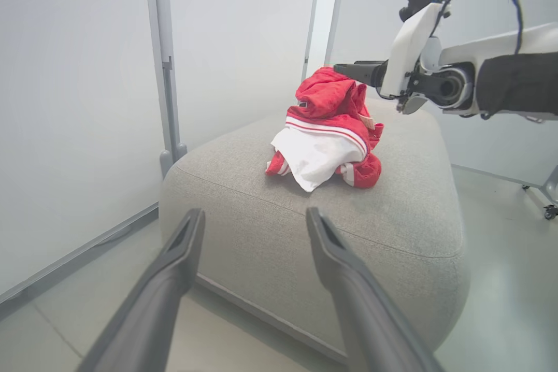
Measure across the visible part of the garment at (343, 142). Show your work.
Actual span ≈ 16.9 cm
Endpoints: (287, 115), (378, 160)
Span in the image = √((378 − 287)² + (160 − 115)²) = 102 px
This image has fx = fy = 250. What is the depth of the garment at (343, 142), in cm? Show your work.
Distance from the camera = focal length × actual span / span in the image = 250 × 16.9 / 102 = 41.4 cm
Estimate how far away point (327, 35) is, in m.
1.343
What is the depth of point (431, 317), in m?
0.330
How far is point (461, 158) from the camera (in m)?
1.349
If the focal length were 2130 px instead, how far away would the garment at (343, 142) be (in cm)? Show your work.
Distance from the camera = focal length × actual span / span in the image = 2130 × 16.9 / 102 = 352.9 cm
